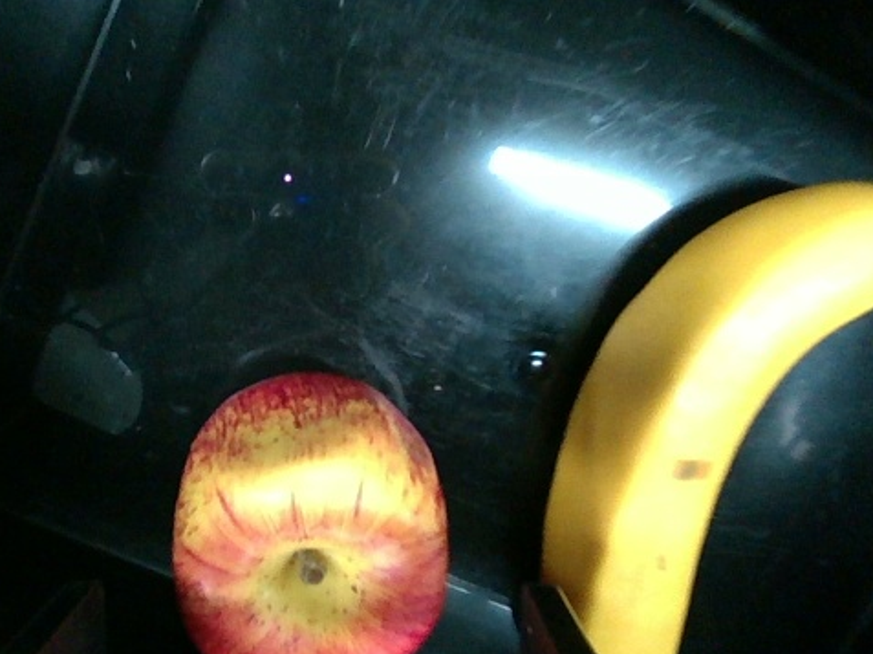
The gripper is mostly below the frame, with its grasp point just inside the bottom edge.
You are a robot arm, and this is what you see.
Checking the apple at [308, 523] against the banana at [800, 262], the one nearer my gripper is the apple.
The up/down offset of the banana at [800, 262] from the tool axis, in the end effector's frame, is 84 mm up.
